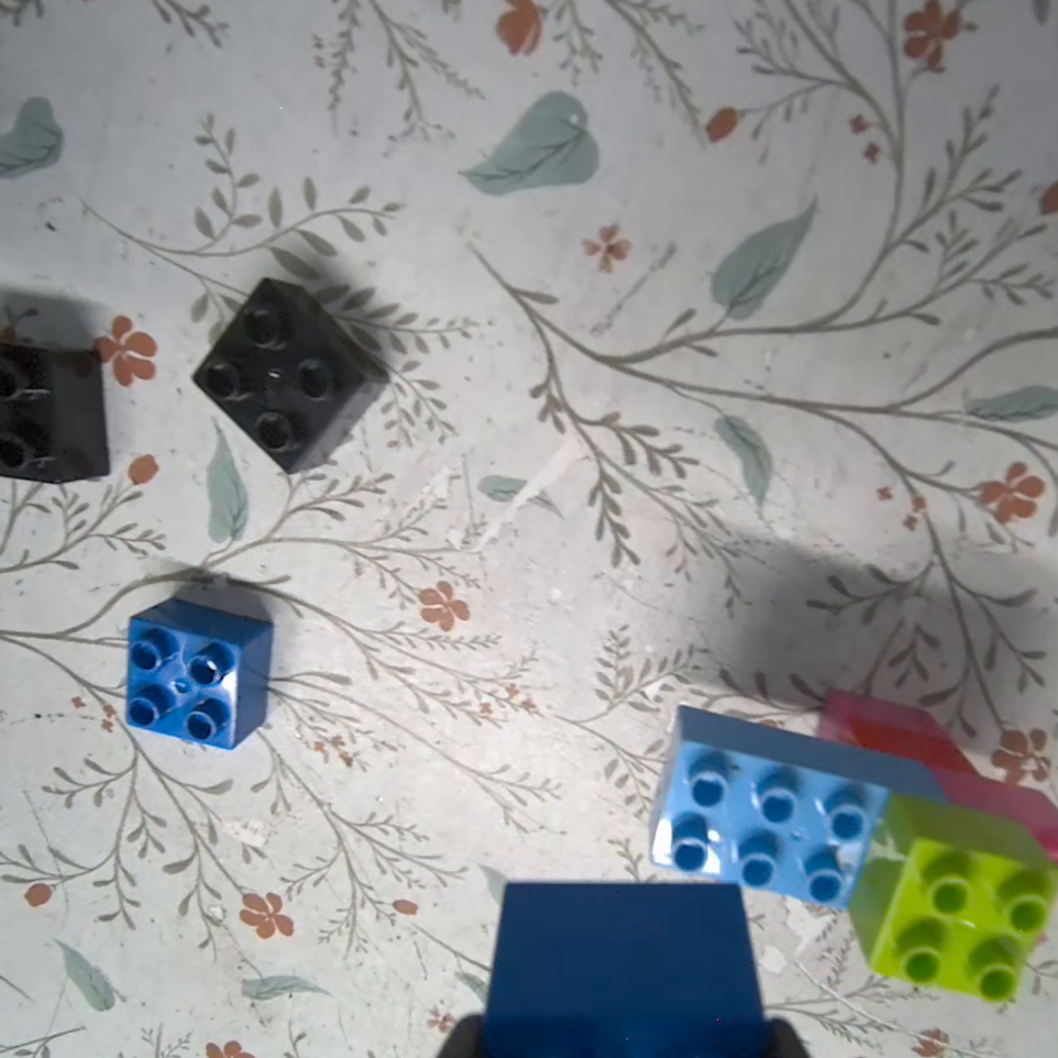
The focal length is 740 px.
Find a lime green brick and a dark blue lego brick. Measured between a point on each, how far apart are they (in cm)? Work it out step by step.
Lime green brick: at (961, 882), depth ≈ 14.8 cm
Dark blue lego brick: at (624, 1028), depth ≈ 8.1 cm
Difference across the image ≈ 6.7 cm
Depth difference = 14.8 - 8.1 = 6.7 cm
Straight-line distance = √(difference across the image² + depth difference²) = √(6.7² + 6.7²) = 9.5 cm
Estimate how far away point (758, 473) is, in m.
0.204
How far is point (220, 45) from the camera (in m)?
0.179
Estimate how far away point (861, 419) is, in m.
0.200
